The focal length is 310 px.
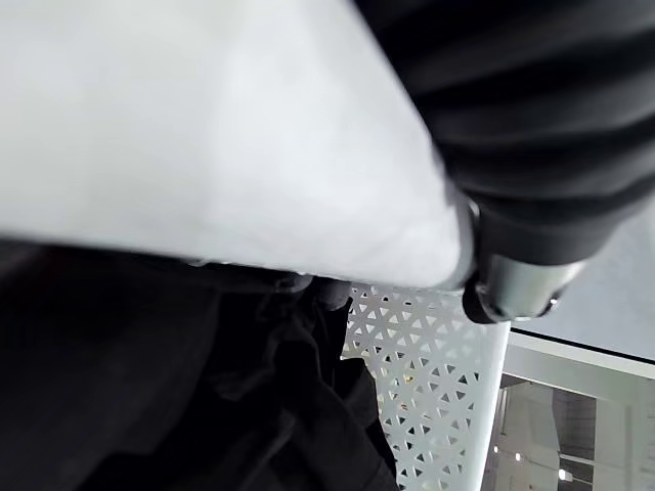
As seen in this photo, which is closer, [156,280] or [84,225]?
[84,225]

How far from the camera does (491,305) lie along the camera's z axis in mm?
106

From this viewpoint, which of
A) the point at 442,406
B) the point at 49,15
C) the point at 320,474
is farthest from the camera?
the point at 442,406

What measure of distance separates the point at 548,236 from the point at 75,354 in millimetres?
102

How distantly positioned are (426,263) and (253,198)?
0.053m

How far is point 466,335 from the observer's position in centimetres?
16.6

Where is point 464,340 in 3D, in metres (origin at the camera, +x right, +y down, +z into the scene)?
(0.069, 0.045, 0.166)

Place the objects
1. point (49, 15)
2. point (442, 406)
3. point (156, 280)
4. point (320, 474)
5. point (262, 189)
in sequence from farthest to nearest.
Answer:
point (442, 406) > point (320, 474) > point (156, 280) > point (262, 189) > point (49, 15)

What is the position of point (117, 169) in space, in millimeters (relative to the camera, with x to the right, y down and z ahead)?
(-28, -11, 41)

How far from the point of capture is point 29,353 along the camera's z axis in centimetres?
5.7

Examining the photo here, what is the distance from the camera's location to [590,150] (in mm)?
52

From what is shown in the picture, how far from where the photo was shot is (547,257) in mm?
74

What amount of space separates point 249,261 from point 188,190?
20 mm

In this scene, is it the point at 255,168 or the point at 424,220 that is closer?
the point at 255,168

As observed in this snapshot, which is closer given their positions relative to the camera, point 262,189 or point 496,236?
point 262,189

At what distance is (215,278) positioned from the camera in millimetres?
85

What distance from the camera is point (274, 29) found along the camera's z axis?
1.44 inches

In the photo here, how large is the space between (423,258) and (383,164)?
0.118ft

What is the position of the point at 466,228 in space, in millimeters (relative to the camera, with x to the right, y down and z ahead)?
(35, -7, 82)

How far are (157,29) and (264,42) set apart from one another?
0.45 inches

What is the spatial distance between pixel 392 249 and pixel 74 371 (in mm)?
71

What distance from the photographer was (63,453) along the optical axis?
0.200 feet

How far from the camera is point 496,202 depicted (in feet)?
0.218
